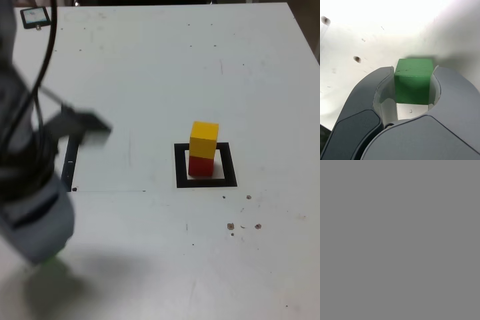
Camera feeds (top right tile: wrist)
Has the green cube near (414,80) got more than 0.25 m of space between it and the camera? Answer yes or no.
no
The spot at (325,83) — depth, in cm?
23.8
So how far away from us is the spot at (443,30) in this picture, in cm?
16.3
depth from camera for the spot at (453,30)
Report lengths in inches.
6.4
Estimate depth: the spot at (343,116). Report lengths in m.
0.073
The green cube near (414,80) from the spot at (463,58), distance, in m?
0.101
